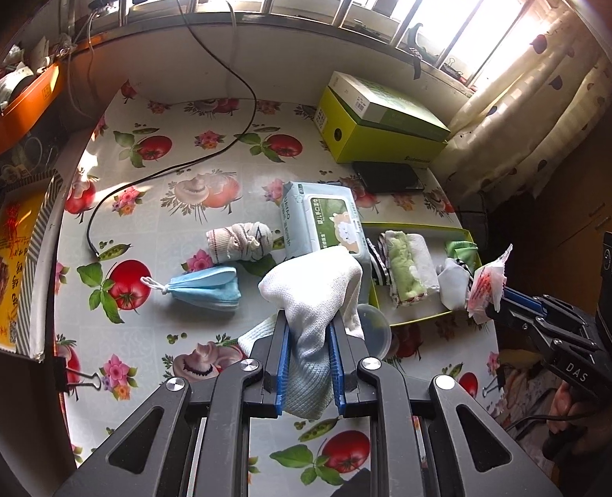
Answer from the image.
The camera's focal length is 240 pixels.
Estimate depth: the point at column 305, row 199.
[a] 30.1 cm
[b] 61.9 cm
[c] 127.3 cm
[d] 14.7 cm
[a] 30.1 cm
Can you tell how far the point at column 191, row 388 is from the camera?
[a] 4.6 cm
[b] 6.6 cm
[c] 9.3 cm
[b] 6.6 cm
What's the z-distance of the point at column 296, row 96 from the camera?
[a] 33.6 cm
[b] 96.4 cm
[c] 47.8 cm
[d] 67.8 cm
[c] 47.8 cm
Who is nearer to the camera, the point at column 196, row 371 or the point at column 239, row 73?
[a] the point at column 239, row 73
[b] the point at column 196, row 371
[b] the point at column 196, row 371
